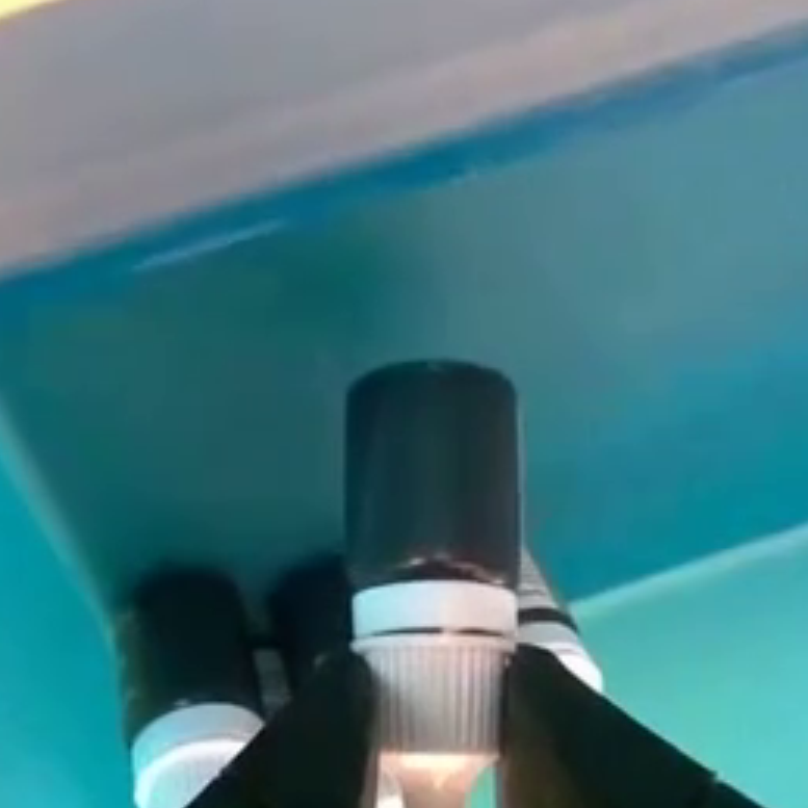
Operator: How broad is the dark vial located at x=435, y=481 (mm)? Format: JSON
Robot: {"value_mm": 19}
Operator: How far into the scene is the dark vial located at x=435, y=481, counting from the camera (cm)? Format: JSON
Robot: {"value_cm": 10.7}
